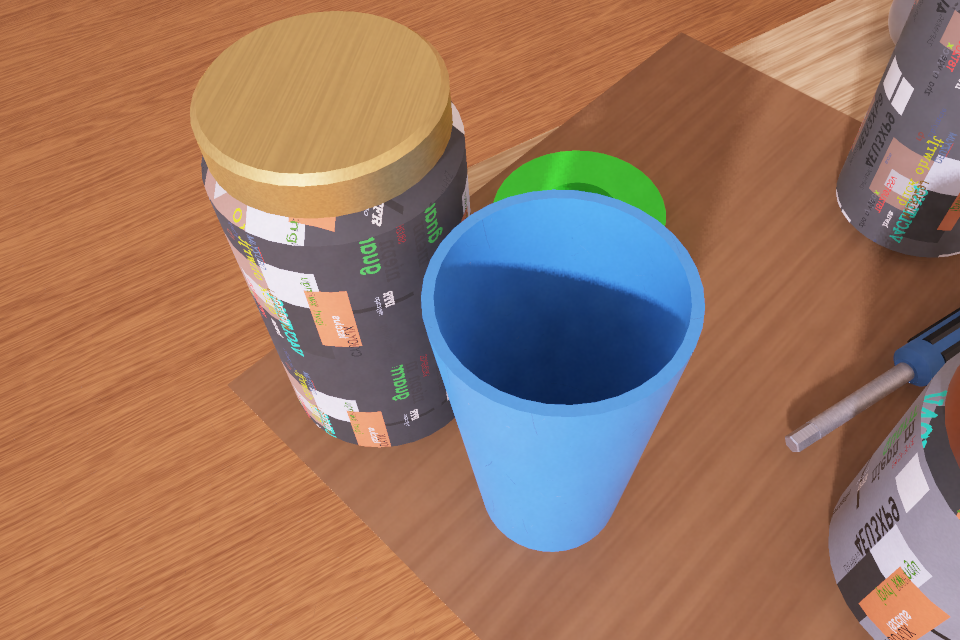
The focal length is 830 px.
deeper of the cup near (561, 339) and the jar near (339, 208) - the cup
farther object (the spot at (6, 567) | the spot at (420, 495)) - the spot at (6, 567)
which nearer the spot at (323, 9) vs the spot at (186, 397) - the spot at (186, 397)
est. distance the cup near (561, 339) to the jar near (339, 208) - 0.091 meters
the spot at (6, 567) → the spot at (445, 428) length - 1.098 meters
